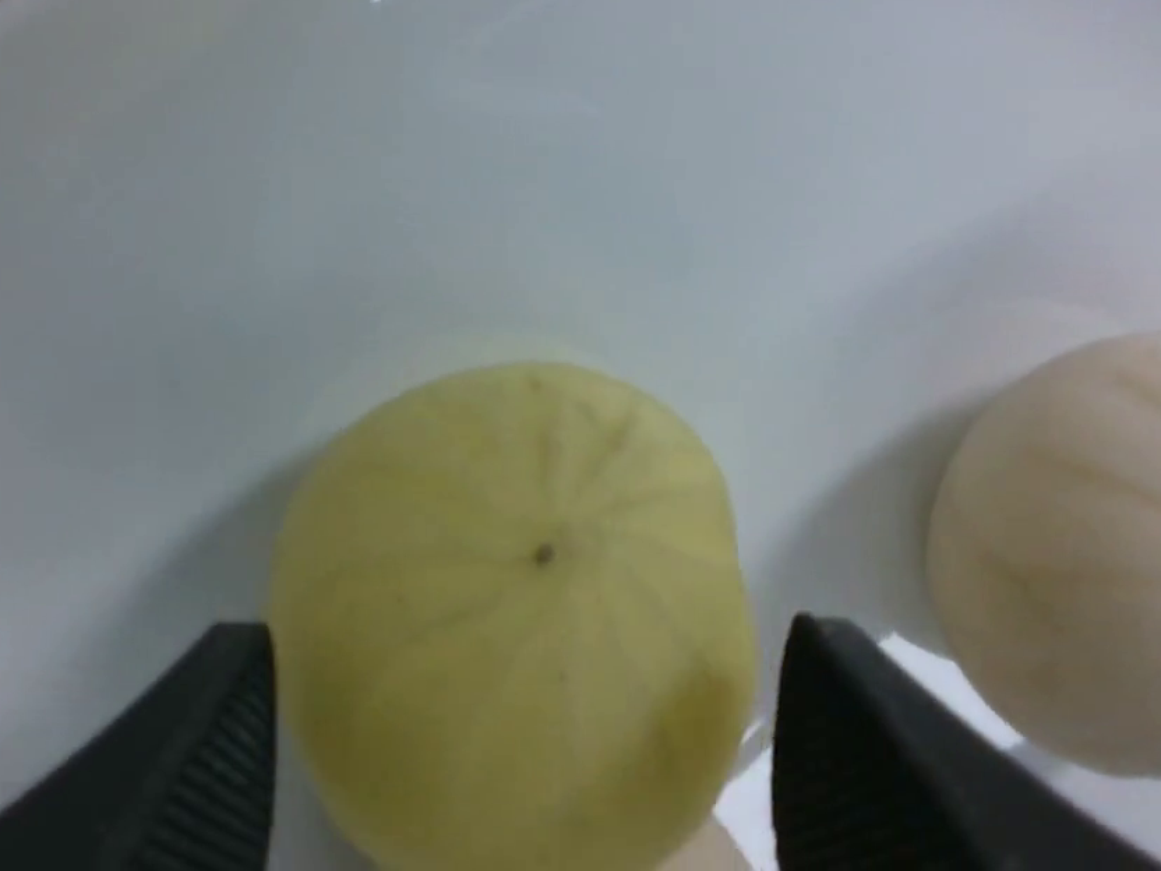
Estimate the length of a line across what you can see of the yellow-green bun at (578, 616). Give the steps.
Real span ≈ 4.8 cm
Opposite edges: (264, 616), (751, 616)
Span in the image = 751 − 264 = 487 px
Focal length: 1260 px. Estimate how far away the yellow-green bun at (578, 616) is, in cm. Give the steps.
Distance from the camera = focal length × real span ÷ span in the image = 1260 × 4.8 ÷ 487 = 12.4 cm
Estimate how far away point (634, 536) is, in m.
0.117
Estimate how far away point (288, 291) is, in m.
0.145
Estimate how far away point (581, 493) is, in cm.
11.7
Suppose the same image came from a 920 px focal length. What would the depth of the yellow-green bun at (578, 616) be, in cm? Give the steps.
Distance from the camera = focal length × real span ÷ span in the image = 920 × 4.8 ÷ 487 = 9.1 cm
